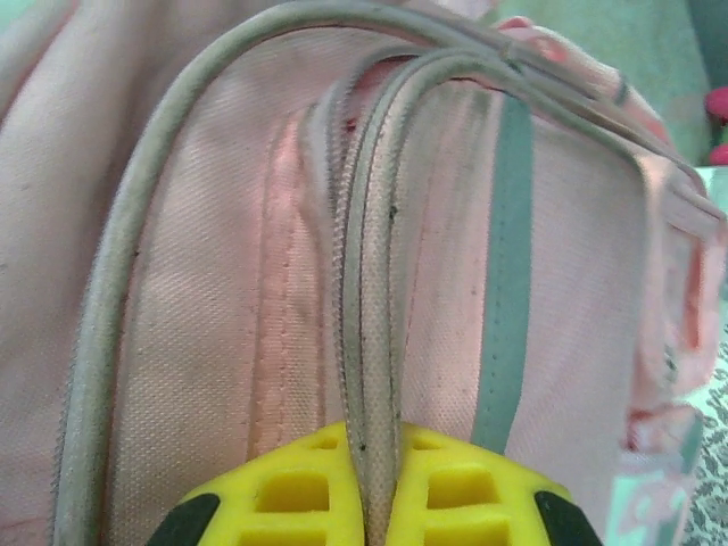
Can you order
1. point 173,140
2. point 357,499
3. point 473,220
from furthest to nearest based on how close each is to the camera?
point 473,220 → point 173,140 → point 357,499

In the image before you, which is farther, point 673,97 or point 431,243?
point 673,97

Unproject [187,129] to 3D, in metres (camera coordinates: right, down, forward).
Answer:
(-0.034, -0.029, 0.085)

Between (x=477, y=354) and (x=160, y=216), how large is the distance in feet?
0.244

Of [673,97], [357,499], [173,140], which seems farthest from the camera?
[673,97]

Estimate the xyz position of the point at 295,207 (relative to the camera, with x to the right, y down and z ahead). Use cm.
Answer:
(-1.4, -1.4, 9.1)

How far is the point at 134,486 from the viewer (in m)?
0.075

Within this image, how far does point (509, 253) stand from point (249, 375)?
0.070m

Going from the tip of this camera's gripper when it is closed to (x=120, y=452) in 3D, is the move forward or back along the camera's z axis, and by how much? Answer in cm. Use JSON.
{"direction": "back", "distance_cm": 1.9}

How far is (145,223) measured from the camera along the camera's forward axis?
79mm

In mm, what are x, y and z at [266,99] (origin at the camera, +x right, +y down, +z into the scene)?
(-21, -38, 94)

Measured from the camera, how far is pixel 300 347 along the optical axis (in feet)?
0.295

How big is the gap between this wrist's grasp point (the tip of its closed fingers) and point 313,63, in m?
0.085

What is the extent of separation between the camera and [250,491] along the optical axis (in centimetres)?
6.5

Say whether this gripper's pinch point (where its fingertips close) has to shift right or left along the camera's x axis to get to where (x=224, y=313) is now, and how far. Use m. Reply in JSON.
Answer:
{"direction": "left", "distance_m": 0.027}

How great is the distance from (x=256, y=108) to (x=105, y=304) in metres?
0.049

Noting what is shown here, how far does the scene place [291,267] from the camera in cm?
9.1

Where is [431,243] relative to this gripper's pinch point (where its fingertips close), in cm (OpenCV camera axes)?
(1.4, -4.3, 0.7)

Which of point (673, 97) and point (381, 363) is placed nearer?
point (381, 363)

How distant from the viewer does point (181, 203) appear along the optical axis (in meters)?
0.083

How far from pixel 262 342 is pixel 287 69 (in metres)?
0.059

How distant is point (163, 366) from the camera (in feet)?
0.257

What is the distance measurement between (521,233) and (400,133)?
51mm

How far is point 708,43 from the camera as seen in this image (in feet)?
1.729

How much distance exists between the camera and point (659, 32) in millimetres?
431

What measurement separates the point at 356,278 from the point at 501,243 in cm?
5.2

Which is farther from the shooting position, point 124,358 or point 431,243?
point 431,243
